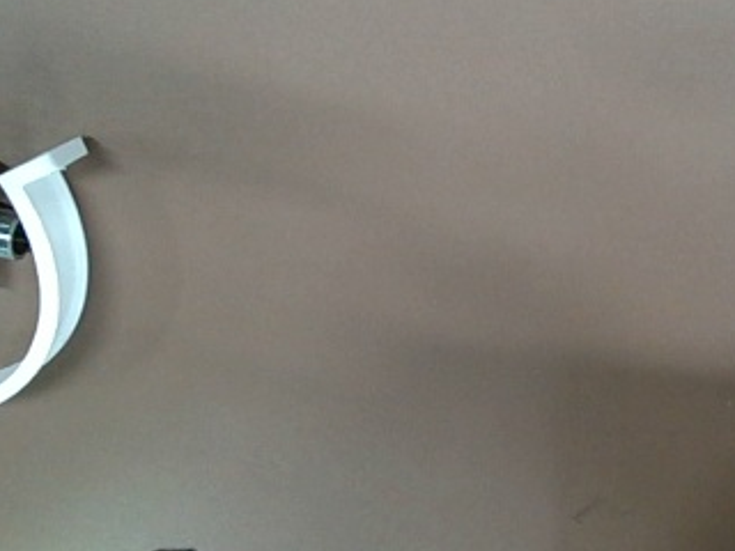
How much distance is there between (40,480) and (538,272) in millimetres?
268

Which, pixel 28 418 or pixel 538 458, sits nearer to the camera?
pixel 538 458

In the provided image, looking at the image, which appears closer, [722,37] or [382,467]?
[722,37]

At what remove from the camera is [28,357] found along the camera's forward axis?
397mm

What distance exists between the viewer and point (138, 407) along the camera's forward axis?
429 millimetres

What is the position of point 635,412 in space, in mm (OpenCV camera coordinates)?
(117, 60, 376)

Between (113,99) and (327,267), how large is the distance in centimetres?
10.4

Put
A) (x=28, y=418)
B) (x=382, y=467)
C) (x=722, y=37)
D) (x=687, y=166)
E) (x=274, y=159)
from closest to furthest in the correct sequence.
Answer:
1. (x=722, y=37)
2. (x=687, y=166)
3. (x=274, y=159)
4. (x=382, y=467)
5. (x=28, y=418)

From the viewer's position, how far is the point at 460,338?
0.378m

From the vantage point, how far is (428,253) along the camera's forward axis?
36.4 cm

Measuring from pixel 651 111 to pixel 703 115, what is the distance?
20 mm

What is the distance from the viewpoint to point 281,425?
16.43 inches

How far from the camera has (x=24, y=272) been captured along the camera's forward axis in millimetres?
408

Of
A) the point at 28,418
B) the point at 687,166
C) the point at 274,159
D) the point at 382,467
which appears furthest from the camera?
the point at 28,418

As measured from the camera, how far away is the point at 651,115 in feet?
1.047

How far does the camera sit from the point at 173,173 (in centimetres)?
37.2

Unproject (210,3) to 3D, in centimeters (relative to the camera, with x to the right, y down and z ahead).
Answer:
(-5.6, -10.0, 33.8)

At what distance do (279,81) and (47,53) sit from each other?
0.090 m

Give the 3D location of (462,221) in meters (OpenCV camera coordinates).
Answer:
(0.039, -0.021, 0.354)

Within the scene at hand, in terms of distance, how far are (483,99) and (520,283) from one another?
0.255 ft

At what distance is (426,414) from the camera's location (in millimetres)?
399

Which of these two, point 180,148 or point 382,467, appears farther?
point 382,467

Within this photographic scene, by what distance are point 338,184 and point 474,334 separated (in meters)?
0.084
